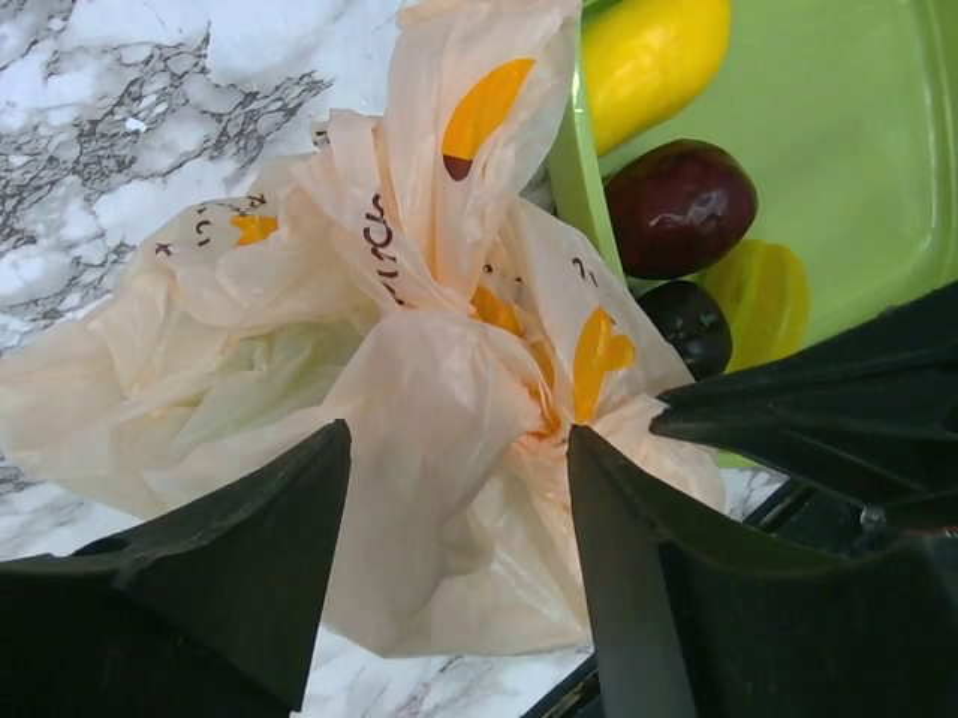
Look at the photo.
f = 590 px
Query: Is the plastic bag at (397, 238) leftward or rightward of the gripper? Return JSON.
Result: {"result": "left"}
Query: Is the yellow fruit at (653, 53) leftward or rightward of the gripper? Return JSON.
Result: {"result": "right"}
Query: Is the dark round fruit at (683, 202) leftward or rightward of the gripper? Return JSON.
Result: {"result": "right"}
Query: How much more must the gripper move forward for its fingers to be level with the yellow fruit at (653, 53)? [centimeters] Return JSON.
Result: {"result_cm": 22.1}
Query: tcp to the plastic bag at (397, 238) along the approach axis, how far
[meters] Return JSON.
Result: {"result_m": 0.047}
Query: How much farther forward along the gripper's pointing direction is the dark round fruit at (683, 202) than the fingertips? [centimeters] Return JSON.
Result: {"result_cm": 16.4}
